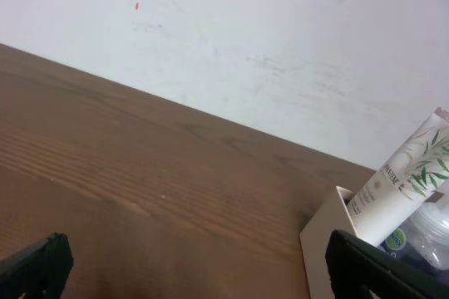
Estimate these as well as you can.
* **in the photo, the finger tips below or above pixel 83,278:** Above
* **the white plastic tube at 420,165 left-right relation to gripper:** Right
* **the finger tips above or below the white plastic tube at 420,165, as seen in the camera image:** Below
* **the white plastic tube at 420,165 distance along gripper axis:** 5.5 in
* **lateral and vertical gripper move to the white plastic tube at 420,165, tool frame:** Right by 8.0 in, then down by 1.8 in
